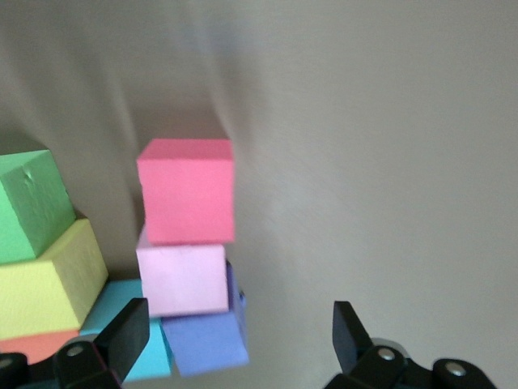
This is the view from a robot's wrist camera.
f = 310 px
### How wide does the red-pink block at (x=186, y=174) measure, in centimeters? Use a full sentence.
The width of the red-pink block at (x=186, y=174) is 5.6 cm.

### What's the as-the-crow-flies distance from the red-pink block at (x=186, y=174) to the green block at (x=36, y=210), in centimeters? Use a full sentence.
Measured point to point, the red-pink block at (x=186, y=174) and the green block at (x=36, y=210) are 11.3 cm apart.

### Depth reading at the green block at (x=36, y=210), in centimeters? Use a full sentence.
Relative to the camera, the green block at (x=36, y=210) sits at a depth of 21.4 cm.

